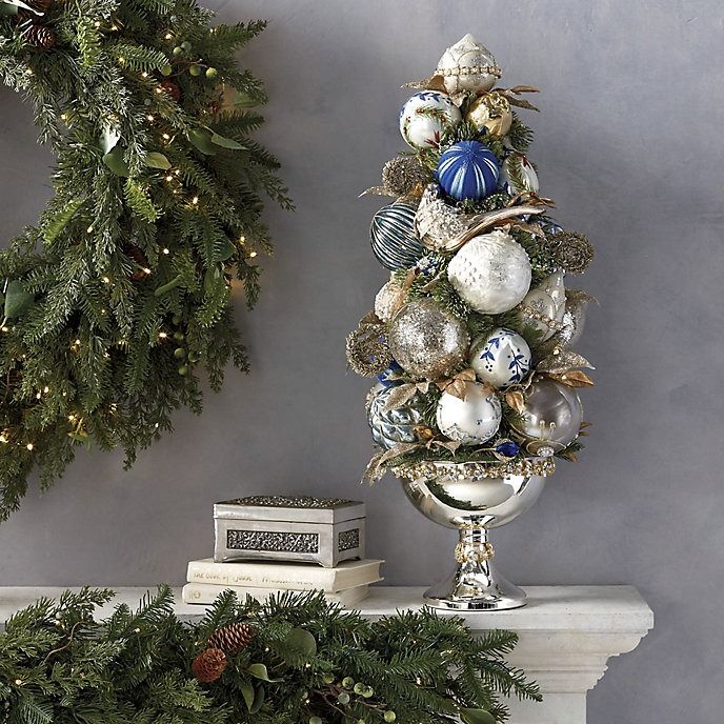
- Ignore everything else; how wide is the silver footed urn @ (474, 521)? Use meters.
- 0.182 meters
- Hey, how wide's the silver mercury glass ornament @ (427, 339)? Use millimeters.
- 97 millimeters
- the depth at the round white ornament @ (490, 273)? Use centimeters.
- 179.6 centimeters
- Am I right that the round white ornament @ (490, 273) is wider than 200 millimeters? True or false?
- False
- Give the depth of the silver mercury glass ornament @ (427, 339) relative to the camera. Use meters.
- 1.808 meters
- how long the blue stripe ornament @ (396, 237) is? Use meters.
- 0.083 meters
